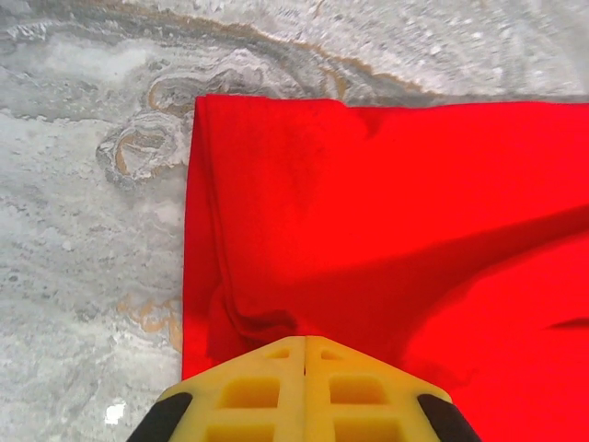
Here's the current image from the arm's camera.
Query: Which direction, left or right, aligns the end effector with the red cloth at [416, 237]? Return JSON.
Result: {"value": "right"}
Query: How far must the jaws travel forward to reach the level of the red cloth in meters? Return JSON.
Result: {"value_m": 0.067}
